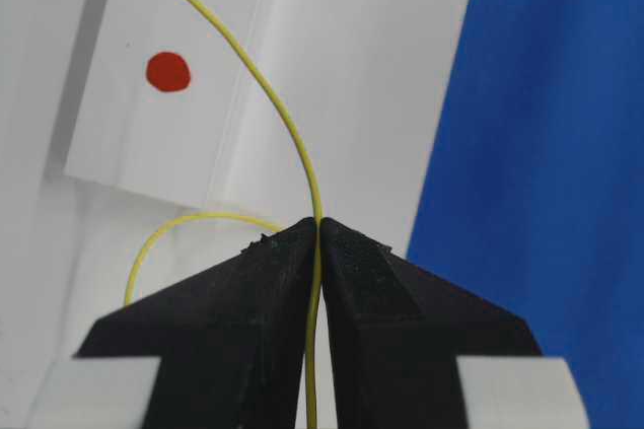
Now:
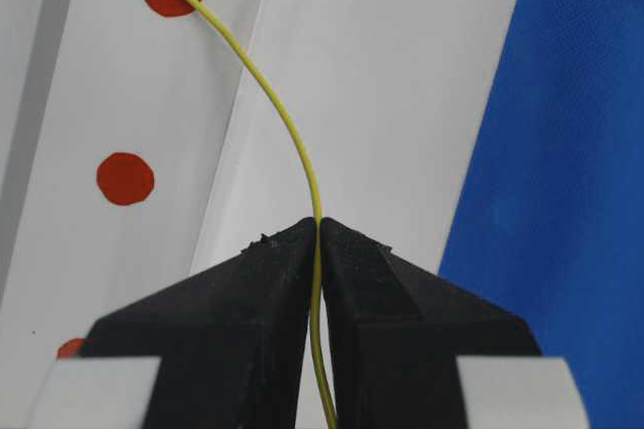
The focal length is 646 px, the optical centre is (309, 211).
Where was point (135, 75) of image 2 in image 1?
out of view
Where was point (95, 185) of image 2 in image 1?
out of view
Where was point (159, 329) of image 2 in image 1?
on the gripper
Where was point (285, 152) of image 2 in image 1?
out of view
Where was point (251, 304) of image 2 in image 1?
on the gripper
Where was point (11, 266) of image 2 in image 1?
out of view
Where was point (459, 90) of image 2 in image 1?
out of view
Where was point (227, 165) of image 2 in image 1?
out of view
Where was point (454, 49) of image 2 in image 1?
out of view
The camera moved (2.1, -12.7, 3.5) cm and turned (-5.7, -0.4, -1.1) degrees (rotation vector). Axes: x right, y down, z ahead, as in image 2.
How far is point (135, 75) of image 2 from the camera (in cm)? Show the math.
Match in image 1: out of view, so can't triangulate
Estimated depth ≈ 19.4 cm
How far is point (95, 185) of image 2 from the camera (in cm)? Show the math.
Match in image 1: out of view, so can't triangulate
Estimated depth ≈ 19.8 cm
